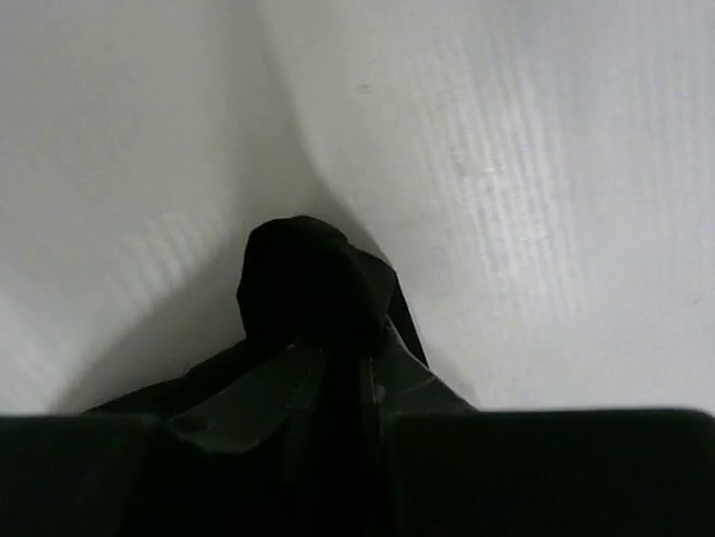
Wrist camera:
Given 63 mm, is the trousers @ (298, 269) nearer the camera than that?
no
Pick the farther one: the spot at (577, 322) or the spot at (271, 152).
The spot at (577, 322).
The spot at (496, 11) is it farther from camera than the spot at (403, 306)?
no
Give me the range from the camera to the spot at (656, 21).
It's 122 mm away.
What distance separates the spot at (714, 130) from the camera?
I'd estimate 137 mm.
What is the distance between the camera and the spot at (672, 19)?
Around 122 mm.
